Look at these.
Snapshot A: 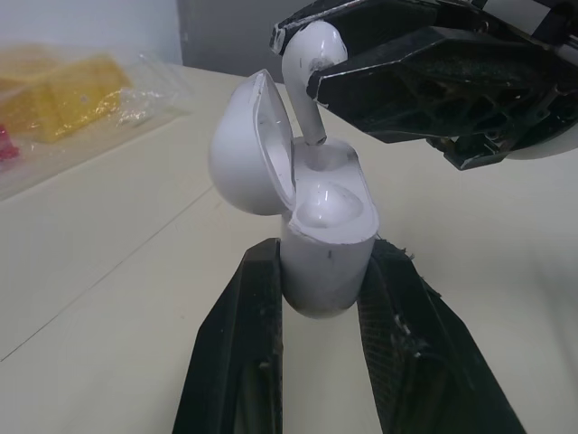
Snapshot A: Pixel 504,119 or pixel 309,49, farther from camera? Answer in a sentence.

It's pixel 504,119.

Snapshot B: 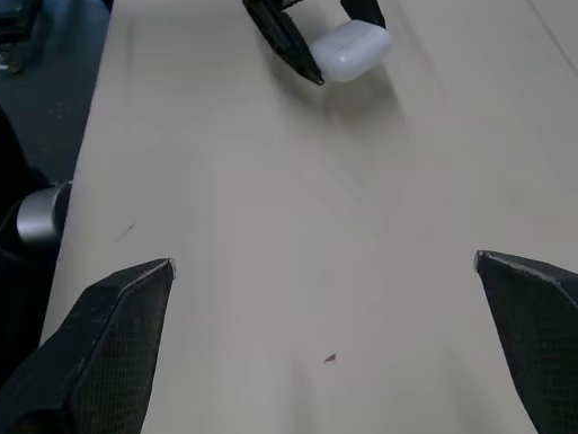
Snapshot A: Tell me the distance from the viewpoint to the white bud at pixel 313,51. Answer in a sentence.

It's about 0.075 m away.

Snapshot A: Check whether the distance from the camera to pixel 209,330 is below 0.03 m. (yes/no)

no

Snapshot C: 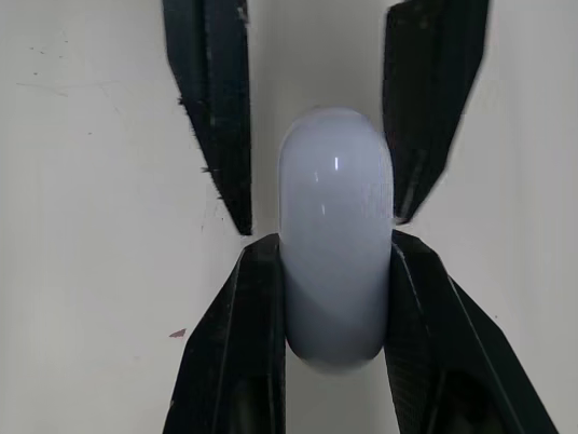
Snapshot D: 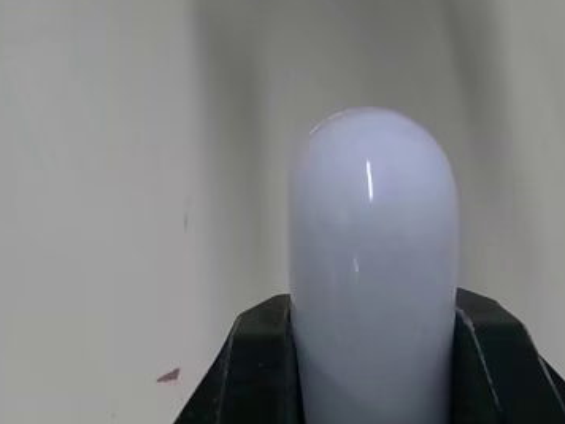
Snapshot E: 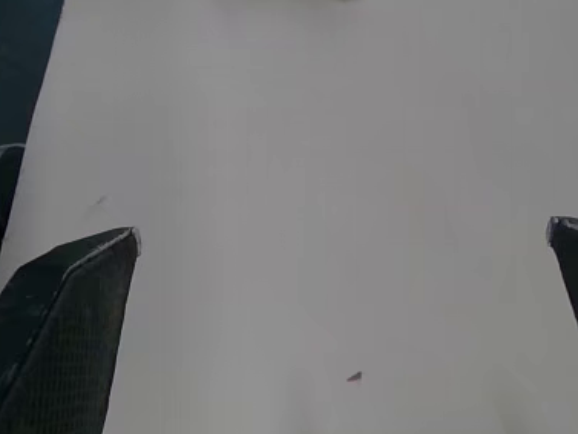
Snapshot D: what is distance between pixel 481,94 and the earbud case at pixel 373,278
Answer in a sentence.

My estimate is 0.151 m.

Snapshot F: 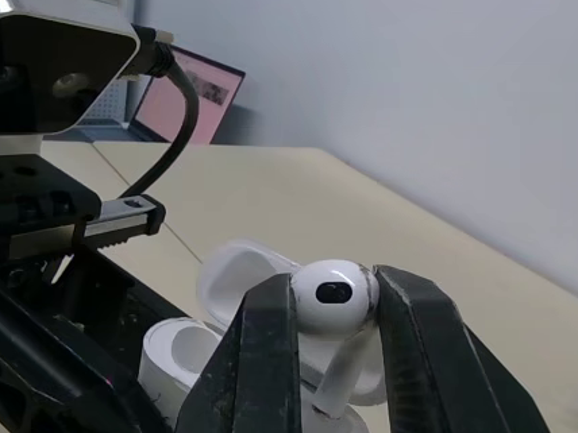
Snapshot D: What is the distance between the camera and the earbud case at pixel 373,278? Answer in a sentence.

It's 0.071 m away.

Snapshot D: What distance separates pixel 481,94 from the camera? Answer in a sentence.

Its depth is about 0.204 m.

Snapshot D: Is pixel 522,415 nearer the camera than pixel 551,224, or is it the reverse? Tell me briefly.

pixel 522,415

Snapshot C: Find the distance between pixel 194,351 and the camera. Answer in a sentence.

The camera is 0.066 m from pixel 194,351.

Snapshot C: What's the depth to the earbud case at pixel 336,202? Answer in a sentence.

Its depth is about 0.072 m.

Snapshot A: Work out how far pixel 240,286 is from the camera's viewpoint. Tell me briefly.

About 0.068 m from the camera.

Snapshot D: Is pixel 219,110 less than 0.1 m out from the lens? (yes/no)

no

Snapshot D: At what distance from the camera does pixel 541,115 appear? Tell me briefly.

0.207 m from the camera.

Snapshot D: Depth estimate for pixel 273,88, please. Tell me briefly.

Depth: 0.199 m.

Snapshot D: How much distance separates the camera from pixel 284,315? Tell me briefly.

Roughly 0.080 m from the viewpoint.

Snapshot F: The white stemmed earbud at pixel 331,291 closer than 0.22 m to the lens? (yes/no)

yes

